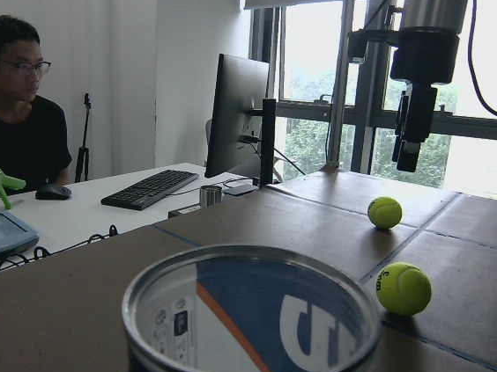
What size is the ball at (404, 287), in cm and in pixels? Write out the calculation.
Real size ≈ 6.6 cm
Endpoints: (404, 262), (404, 315)
Size in pixels = 315 - 262 = 53 px
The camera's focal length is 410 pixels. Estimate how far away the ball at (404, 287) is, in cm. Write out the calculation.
Distance = focal length * real size / size in pixels = 410 * 6.6 / 53 = 51.1 cm
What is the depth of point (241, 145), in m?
1.27
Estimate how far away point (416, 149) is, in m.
0.44
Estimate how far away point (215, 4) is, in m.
2.72
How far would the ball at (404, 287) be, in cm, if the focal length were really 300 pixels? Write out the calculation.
Distance = focal length * real size / size in pixels = 300 * 6.6 / 53 = 37.4 cm
